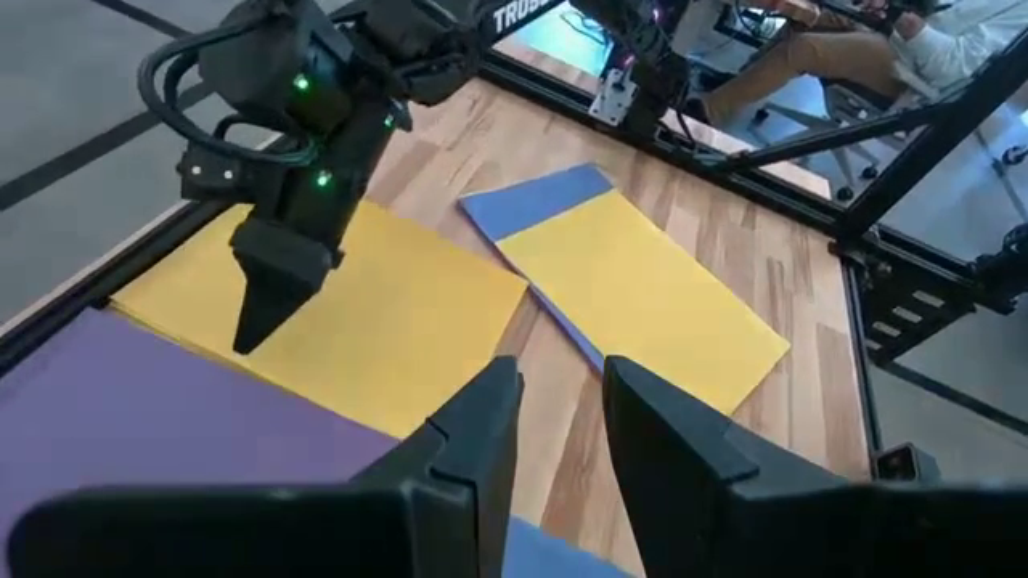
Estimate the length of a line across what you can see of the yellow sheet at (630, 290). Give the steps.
True size ≈ 30.8 cm
Endpoints: (550, 219), (747, 394)
Size in the image = sqrt((747 - 550)^2 + (394 - 219)^2) = 264 px
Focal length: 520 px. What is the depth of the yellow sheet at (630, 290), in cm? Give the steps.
Distance = focal length * true size / size in the image = 520 * 30.8 / 264 = 60.7 cm
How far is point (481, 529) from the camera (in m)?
0.062
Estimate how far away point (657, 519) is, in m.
0.077
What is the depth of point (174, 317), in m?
0.438
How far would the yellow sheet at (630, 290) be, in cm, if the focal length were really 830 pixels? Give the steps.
Distance = focal length * true size / size in the image = 830 * 30.8 / 264 = 96.8 cm
